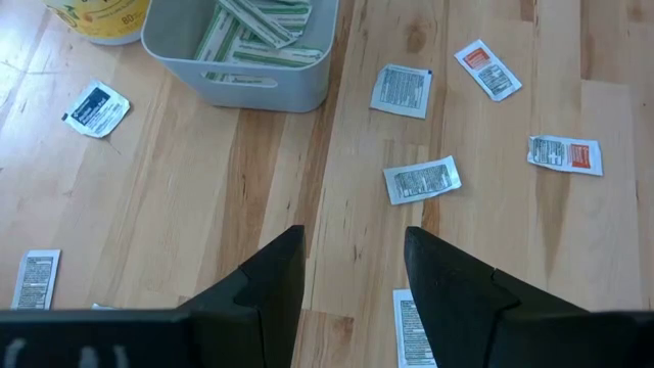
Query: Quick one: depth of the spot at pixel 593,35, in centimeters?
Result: 31.5 centimeters.
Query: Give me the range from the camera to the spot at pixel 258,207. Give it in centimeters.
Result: 28.6 centimeters.
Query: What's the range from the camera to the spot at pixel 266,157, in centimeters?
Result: 29.6 centimeters.
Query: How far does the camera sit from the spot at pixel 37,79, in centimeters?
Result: 32.4 centimeters.
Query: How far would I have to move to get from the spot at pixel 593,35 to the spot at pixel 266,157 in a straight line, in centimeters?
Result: 33.3 centimeters.
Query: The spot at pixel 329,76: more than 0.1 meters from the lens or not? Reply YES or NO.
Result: YES.
